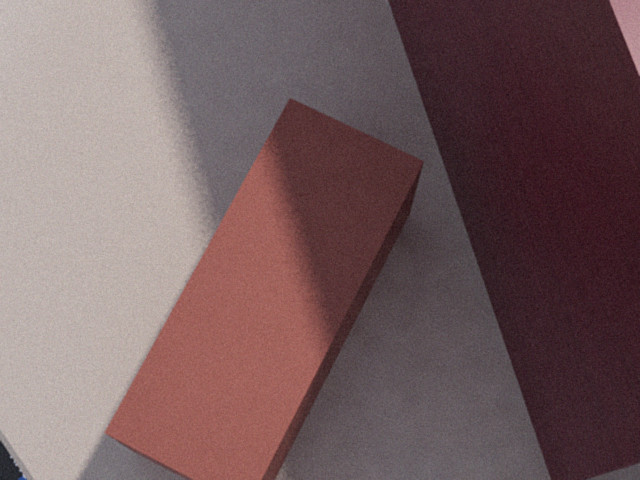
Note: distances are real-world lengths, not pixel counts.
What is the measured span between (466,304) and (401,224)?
0.108 feet

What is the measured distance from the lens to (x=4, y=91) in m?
0.376

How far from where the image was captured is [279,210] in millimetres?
314

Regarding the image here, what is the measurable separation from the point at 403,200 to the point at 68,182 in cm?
11.6

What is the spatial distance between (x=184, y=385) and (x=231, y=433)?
1.8 cm

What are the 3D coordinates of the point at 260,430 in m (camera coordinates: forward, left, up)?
(0.297, 0.015, -0.049)

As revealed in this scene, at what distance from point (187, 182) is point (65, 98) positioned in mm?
50

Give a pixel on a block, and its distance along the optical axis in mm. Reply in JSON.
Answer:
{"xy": [269, 302], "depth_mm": 306}

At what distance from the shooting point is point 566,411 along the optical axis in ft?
0.992

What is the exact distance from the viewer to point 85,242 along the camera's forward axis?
1.186 feet

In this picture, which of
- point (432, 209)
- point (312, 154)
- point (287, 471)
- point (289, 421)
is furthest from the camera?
point (432, 209)

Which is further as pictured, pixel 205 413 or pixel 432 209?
pixel 432 209

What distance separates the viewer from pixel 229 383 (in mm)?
300

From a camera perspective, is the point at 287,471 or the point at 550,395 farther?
the point at 287,471

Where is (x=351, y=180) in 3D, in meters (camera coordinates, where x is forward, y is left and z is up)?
(0.316, -0.009, 0.016)

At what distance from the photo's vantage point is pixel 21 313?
0.355 m

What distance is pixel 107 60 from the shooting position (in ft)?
1.243

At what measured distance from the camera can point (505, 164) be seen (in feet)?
0.966
